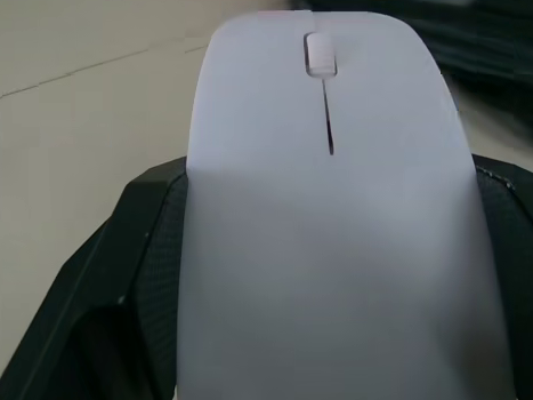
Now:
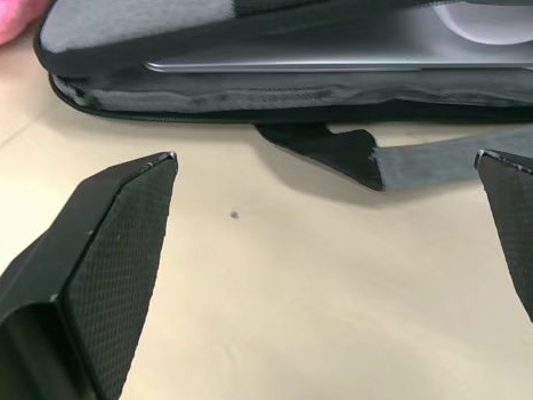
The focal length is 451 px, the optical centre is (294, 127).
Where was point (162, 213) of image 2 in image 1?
on the gripper
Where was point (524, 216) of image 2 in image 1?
on the gripper
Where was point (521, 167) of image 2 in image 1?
on the gripper
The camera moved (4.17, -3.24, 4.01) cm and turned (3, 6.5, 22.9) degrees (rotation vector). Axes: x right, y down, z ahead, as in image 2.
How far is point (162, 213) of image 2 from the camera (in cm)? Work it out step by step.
Same point in image 1: it moves with the camera, so can't triangulate
Estimated depth ≈ 9.1 cm
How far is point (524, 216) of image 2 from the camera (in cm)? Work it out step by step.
Same point in image 1: it moves with the camera, so can't triangulate
Estimated depth ≈ 8.2 cm
